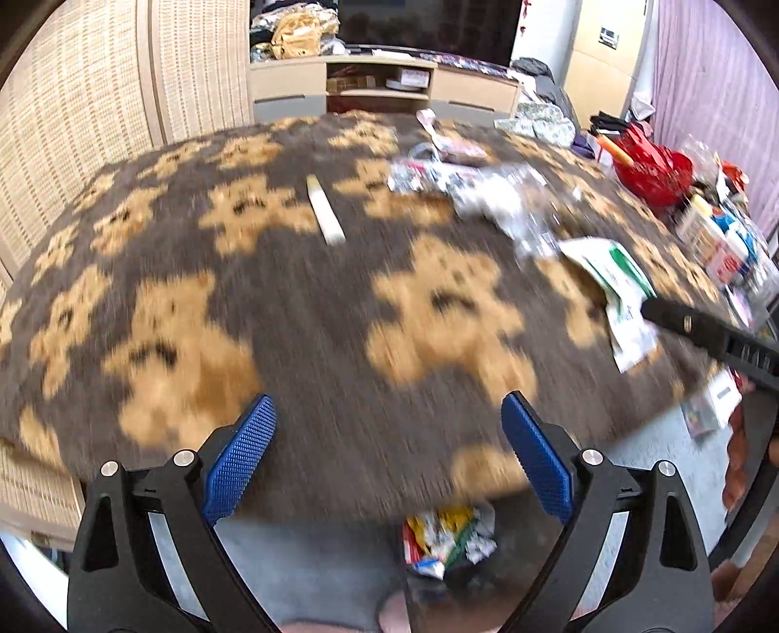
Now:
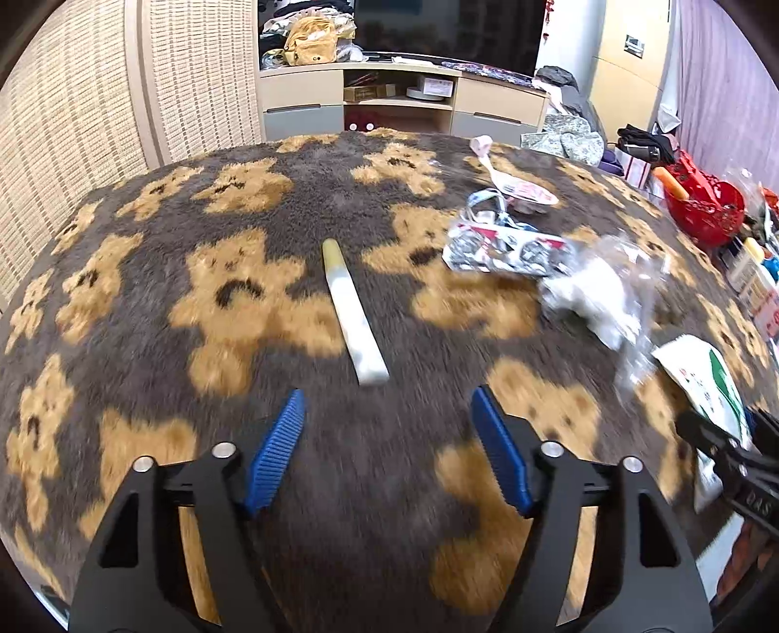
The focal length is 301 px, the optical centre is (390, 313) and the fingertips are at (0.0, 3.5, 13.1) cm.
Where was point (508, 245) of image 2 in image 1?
[434, 176]
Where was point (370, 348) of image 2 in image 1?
[334, 224]
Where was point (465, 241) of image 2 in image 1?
[403, 174]
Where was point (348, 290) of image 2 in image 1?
[322, 201]
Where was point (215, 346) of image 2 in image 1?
[233, 231]
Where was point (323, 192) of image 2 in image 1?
[306, 152]
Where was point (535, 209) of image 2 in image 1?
[466, 161]
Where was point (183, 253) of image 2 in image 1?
[205, 191]
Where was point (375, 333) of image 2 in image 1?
[339, 221]
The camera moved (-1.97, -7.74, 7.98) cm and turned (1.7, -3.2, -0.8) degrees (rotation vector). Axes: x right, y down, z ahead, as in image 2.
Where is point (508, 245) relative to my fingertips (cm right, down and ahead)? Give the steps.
Match in image 1: (434, 176)
Lens distortion: too large to triangulate
Depth by eye: about 18.0 cm
Right of the camera: about 7.6 cm
Down from the camera: about -4.4 cm
From the fingertips = (right, down, depth) - fingertips = (7.6, -4.4, 18.0) - (0.0, 3.5, 13.1) = (7.6, -7.9, 4.9) cm
Would closing now pinch that exact spot? no
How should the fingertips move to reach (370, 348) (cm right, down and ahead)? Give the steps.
Match in image 1: (334, 224)
Lens distortion: small
With the camera's turn undone = (334, 224) rotated by (-1.7, 3.2, 0.8) degrees = (353, 234)
Disparity in y = 234 - 348 = -114 px
Pixels from centre = 234 - 313 = -79 px
Depth = (focal length * move down - pixels from centre * move ahead) / disparity = (301 * (-7.74) - (-79) * 7.98) / (-114) = (-2329.74 - (-630.42)) / (-114) = -1699.32 / (-114) = 14.9 cm
Right of the camera = (x - centre x) * depth / focal length = (370 - 390) * 14.9 / 301 = -1.0 cm
Down from the camera = (y - centre y) * depth / focal length = (348 - 313) * 14.9 / 301 = 1.7 cm
From the fingertips = (right, down, depth) - fingertips = (-1.0, 1.7, 14.9) - (0.0, 3.5, 13.1) = (-1.0, -1.8, 1.8) cm
Would closing now pinch that exact spot? no
